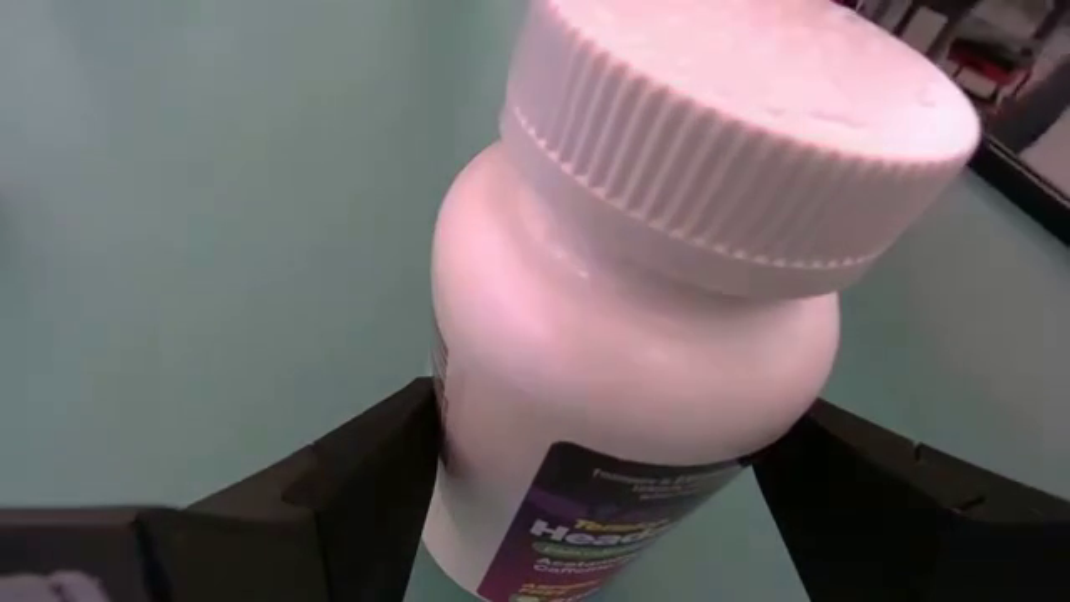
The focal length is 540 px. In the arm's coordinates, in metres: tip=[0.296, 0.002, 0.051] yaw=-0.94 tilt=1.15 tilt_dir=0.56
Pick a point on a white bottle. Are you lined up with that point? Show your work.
White bottle: at (636, 335)
Where the gripper would land, going straight down: (590, 395)
Offset right in the image ≈ -0.007 m (as if seen from straight overhead; perspective puts the point's pixel right of the landing spot)
Offset up in the image ≈ -0.023 m (as if seen from straight overhead; perspective puts the point's pixel above the landing spot)
Image right, in the arm's axes = (cos(yaw), sin(yaw)) = (cos(-0.94), sin(-0.94)) = (0.590, -0.808)
Image up, in the arm's axes = (-sin(yaw), cos(yaw)) = (0.808, 0.590)
Move = offset right × image right + offset up × image up = -0.007 × (0.590, -0.808) + (-0.023) × (0.808, 0.590) = (-0.023, -0.008) m
Target = tip + move = (0.296, 0.002) + (-0.023, -0.008) = (0.273, -0.006) m
Length of the move = √((-0.023)² + (-0.008)²) = 0.024 m
Lined up (within 0.02 m)? 0.024 ≥ 0.02, so no
